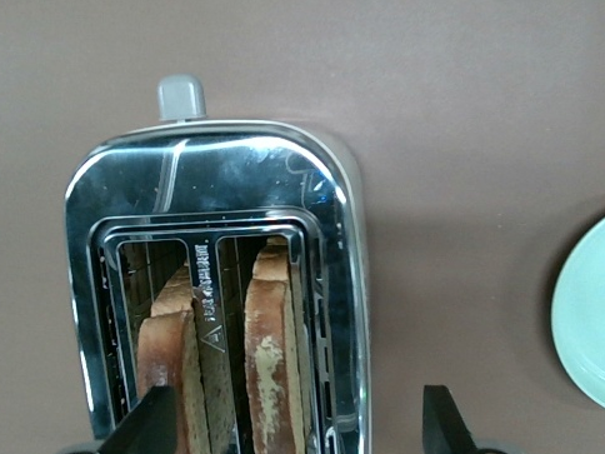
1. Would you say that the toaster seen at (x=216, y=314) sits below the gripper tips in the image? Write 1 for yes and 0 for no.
0
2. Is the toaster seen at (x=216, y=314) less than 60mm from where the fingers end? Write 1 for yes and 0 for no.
0
